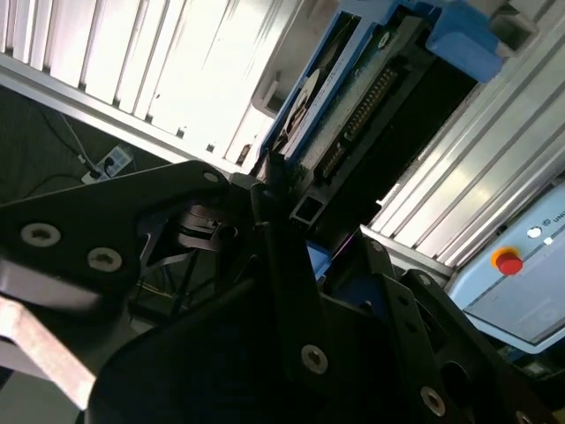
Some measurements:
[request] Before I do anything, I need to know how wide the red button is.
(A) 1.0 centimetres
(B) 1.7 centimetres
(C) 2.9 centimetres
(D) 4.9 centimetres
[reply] (C) 2.9 centimetres
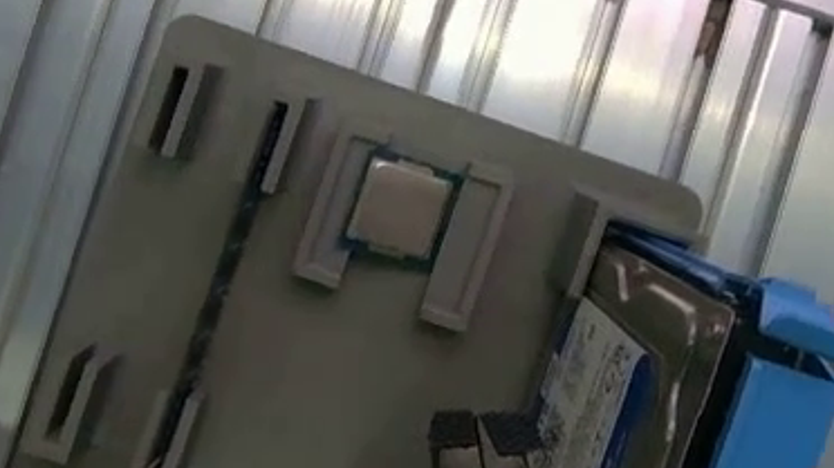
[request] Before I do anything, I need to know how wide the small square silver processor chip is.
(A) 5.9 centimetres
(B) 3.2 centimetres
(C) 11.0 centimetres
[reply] (B) 3.2 centimetres
